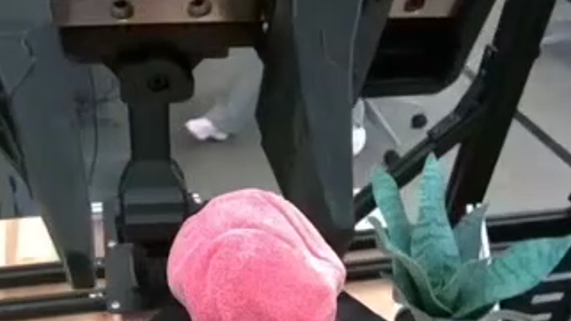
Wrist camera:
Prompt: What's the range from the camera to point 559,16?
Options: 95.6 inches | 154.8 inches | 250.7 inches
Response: 154.8 inches

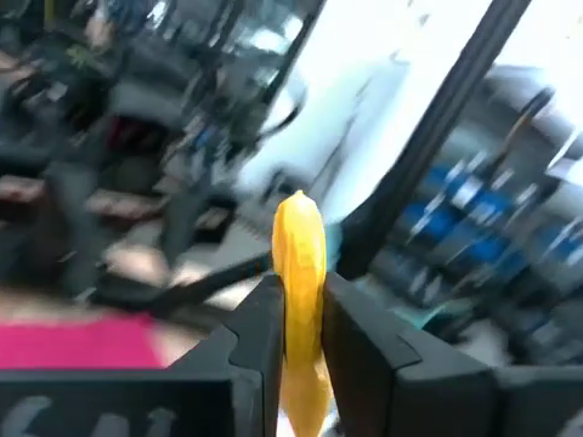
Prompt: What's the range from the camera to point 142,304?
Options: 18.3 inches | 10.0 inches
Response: 18.3 inches

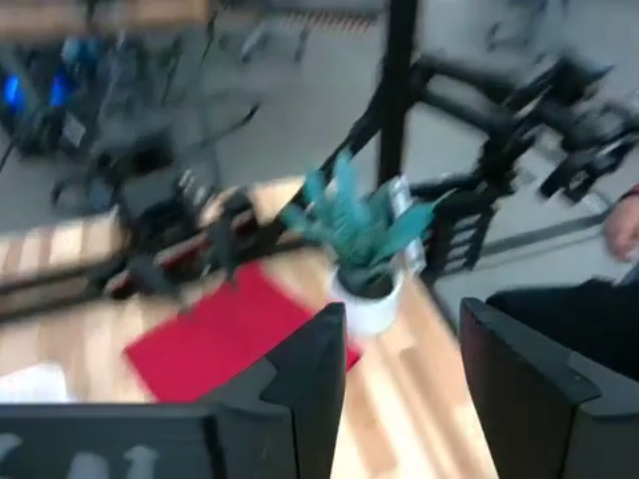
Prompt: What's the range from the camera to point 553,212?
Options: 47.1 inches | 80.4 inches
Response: 80.4 inches

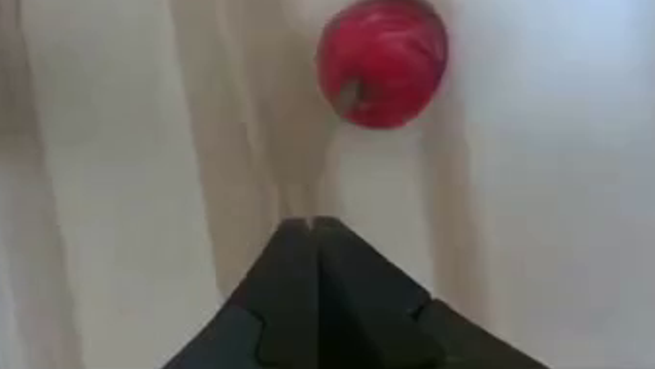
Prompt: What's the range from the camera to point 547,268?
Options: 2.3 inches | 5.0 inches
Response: 5.0 inches

